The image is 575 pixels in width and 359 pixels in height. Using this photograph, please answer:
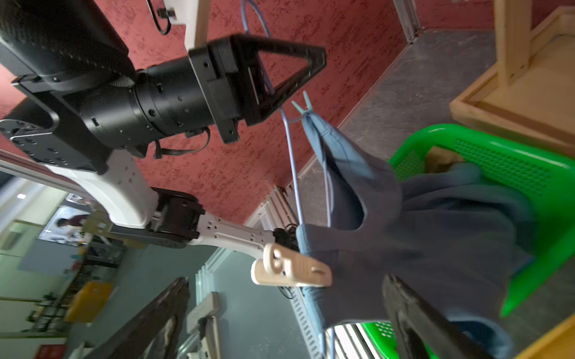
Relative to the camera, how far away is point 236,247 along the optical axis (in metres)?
0.446

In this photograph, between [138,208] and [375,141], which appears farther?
[375,141]

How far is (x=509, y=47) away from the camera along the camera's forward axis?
37.4 cm

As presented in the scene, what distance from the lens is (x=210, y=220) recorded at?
42.5 cm

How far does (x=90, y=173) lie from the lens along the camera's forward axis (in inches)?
8.28

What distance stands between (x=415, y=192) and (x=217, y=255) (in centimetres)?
85.6

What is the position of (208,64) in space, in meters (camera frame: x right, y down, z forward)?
(-0.050, -0.068, 0.133)

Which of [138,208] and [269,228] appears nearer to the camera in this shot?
[138,208]

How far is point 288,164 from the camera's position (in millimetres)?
827

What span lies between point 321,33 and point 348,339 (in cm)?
76.7

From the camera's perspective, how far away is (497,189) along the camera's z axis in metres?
0.345

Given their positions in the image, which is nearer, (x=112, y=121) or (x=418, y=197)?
(x=112, y=121)

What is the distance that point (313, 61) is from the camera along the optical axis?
0.587 ft

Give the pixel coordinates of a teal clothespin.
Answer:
(307,103)

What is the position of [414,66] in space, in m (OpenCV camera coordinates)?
(0.408, -0.315, 0.626)

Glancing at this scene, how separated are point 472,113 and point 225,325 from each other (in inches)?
36.41

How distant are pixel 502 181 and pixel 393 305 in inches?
17.87

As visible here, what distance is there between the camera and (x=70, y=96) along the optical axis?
0.522ft

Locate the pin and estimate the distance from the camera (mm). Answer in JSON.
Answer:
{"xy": [291, 270], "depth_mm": 126}
